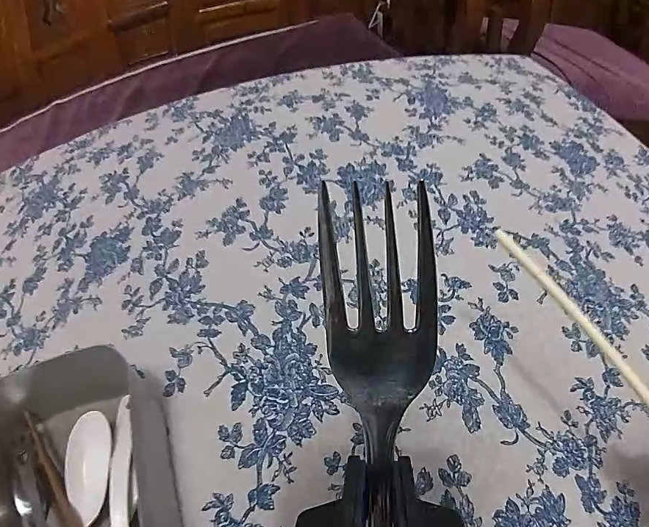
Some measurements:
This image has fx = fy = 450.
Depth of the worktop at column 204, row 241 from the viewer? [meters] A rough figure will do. Roughly 0.36 m
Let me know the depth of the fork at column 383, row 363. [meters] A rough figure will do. Roughly 0.13 m
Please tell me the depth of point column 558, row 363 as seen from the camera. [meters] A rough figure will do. Roughly 0.26 m
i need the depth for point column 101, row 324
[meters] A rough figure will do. Roughly 0.31 m
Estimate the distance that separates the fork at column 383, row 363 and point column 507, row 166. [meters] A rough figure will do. Roughly 0.34 m
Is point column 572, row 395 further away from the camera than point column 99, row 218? No
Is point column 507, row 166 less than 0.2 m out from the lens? No
